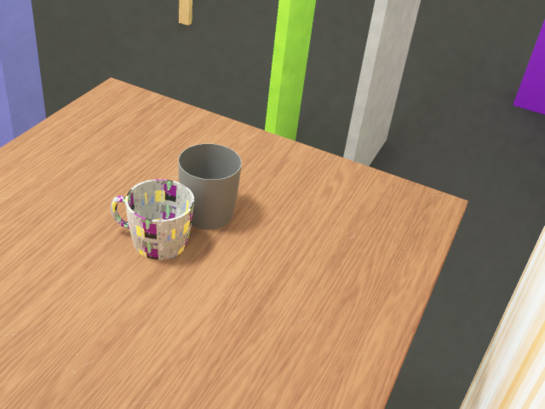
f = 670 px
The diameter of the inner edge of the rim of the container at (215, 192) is 95 mm.
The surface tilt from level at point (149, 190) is 87°.
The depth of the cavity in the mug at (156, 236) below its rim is 77 mm.
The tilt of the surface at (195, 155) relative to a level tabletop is 88°.
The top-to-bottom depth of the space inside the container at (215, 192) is 98 mm.
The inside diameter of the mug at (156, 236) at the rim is 94 mm.
